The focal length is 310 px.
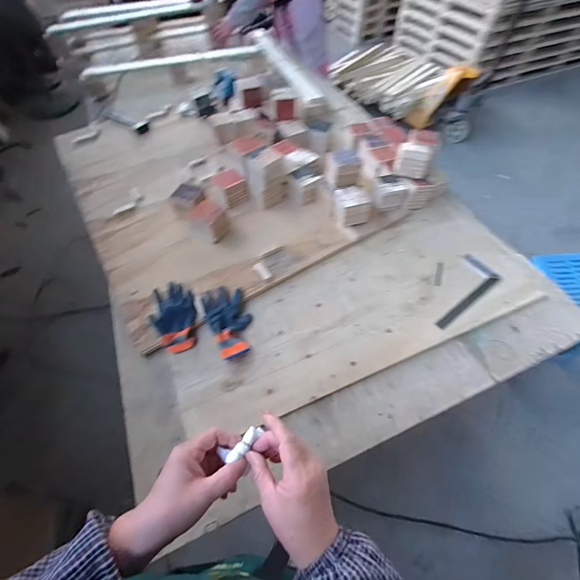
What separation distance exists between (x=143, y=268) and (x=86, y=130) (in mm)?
642

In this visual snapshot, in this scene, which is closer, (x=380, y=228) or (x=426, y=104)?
(x=380, y=228)

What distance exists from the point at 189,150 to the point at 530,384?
1.646 m

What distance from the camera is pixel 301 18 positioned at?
1.743 metres

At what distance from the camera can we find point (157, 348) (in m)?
0.768

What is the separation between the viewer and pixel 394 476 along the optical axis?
1.235 meters

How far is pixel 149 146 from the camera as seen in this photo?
4.065 feet

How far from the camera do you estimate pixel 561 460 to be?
113.7 centimetres

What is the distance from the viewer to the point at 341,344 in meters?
0.822

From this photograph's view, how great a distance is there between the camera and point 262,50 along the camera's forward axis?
5.089ft

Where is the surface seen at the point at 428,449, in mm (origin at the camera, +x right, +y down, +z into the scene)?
(556, 640, 1259)

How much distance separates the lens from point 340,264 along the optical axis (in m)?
0.961

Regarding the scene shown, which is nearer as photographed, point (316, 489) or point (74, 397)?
point (316, 489)

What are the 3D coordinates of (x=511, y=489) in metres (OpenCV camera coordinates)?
(0.817, 0.737, 1.157)

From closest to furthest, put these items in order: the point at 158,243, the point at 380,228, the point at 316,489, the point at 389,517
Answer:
the point at 316,489 < the point at 158,243 < the point at 380,228 < the point at 389,517

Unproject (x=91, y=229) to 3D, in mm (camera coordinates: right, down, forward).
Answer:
(-556, -171, 877)

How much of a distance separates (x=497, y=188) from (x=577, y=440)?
4.816 feet

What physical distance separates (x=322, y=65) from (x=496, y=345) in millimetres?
1881

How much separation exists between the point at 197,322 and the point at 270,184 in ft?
1.611

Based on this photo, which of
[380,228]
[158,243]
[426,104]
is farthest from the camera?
[426,104]

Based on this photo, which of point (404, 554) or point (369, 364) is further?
point (404, 554)

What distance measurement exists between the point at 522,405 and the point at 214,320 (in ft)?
4.042

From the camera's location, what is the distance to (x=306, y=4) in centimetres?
171.1
